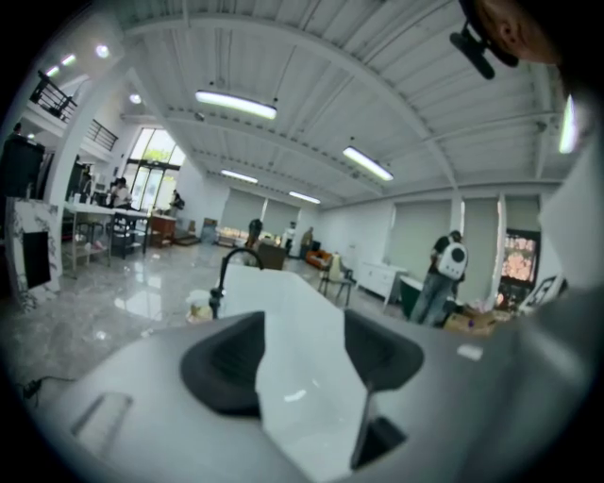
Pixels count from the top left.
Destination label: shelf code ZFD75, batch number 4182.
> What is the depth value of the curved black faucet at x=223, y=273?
It's about 0.66 metres away.
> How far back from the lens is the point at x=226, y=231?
I'd estimate 4.74 metres.
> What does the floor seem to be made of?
It looks like polished grey stone or marble-look tile.
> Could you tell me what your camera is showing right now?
A fisheye view of a large white room with a glossy grey floor, long ceiling lights, tables and several people, including one with a white backpack.
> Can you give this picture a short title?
Fisheye view of a bright workspace
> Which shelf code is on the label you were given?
The shelf code is ZFD75.
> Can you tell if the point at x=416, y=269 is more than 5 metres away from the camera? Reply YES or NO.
NO.
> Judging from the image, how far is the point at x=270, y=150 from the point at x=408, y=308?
approx 4.53 metres
